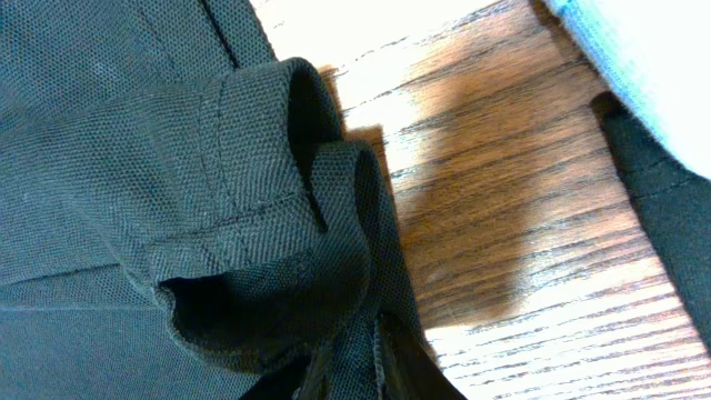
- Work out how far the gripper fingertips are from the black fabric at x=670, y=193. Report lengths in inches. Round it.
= 3
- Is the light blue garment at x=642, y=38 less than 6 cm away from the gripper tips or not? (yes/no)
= No
